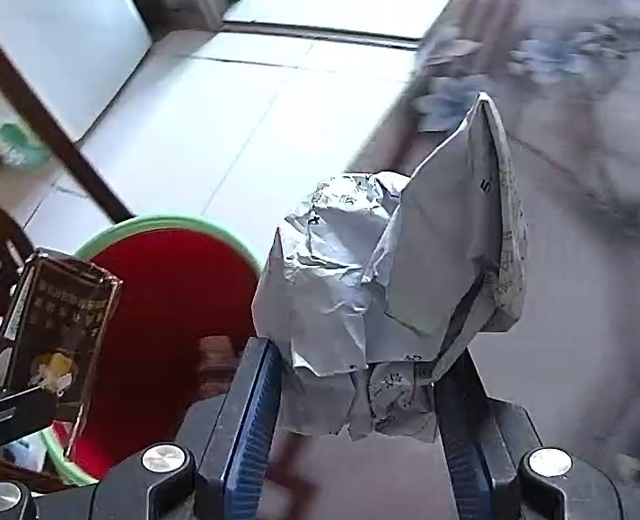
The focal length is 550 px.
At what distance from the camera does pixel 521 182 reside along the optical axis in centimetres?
31.9

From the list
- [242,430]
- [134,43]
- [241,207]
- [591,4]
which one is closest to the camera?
[242,430]

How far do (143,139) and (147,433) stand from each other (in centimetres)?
118.1

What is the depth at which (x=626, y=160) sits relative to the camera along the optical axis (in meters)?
0.307

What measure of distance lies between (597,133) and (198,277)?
37.4 centimetres

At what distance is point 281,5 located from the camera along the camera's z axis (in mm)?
1730

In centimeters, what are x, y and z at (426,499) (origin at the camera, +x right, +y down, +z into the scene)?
(5.0, 11.6, 24.6)

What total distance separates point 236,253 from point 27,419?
10.14 inches

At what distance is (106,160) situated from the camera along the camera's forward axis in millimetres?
1547

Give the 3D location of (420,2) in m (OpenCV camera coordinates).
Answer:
(0.309, -0.799, 1.574)

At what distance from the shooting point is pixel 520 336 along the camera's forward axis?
0.898 ft

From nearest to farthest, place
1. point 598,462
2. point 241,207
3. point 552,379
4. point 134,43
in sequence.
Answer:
point 598,462
point 552,379
point 241,207
point 134,43

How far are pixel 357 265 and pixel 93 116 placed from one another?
1760mm

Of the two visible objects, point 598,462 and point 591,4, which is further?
point 591,4

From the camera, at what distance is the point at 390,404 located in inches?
4.50

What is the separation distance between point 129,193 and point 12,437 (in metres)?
1.345

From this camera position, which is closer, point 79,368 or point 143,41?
point 79,368

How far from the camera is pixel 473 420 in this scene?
0.092 metres

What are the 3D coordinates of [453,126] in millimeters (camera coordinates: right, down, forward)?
(89, -88, 353)

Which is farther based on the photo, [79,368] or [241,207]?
[241,207]

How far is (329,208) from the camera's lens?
0.122 m

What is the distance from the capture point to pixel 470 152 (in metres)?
0.099
